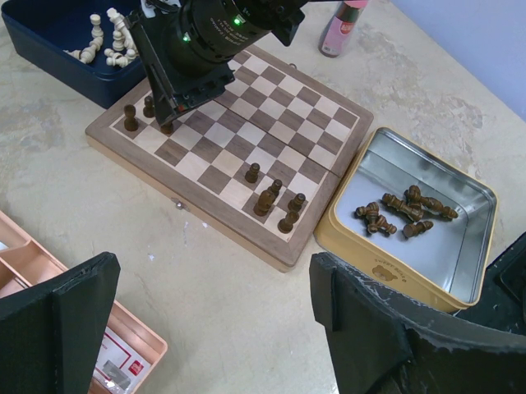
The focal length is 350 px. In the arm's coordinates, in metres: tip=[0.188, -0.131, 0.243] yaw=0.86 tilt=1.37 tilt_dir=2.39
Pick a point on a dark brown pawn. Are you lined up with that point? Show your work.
Dark brown pawn: pixel (131, 125)
Where the gripper would land if lowered straight down: (183, 346)
Error right in the image ≈ -0.082 m
Error up in the image ≈ 0.236 m
Image right, in the arm's axes = (cos(yaw), sin(yaw)) = (cos(0.86), sin(0.86)) = (0.652, 0.758)
Image up, in the arm's axes = (-sin(yaw), cos(yaw)) = (-0.758, 0.652)
Move = error right × image right + error up × image up = -0.082 × (0.652, 0.758) + 0.236 × (-0.758, 0.652) = (-0.232, 0.092) m
Goal = tip + move = (0.188, -0.131) + (-0.232, 0.092) = (-0.044, -0.039) m
Length of the move = √((-0.232)² + 0.092²) = 0.250 m
Lined up (within 0.02 m)? 0.250 ≥ 0.02, so no
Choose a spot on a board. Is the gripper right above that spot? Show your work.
Board: pixel (281, 123)
Where the gripper would land if lowered straight down: (183, 346)
Error right in the image ≈ 0.109 m
Error up in the image ≈ 0.281 m
Image right, in the arm's axes = (cos(yaw), sin(yaw)) = (cos(0.86), sin(0.86)) = (0.652, 0.758)
Image up, in the arm's axes = (-sin(yaw), cos(yaw)) = (-0.758, 0.652)
Move = error right × image right + error up × image up = 0.109 × (0.652, 0.758) + 0.281 × (-0.758, 0.652) = (-0.142, 0.266) m
Goal = tip + move = (0.188, -0.131) + (-0.142, 0.266) = (0.046, 0.135) m
Length of the move = √((-0.142)² + 0.266²) = 0.302 m
Lined up (within 0.02 m)? 0.302 ≥ 0.02, so no
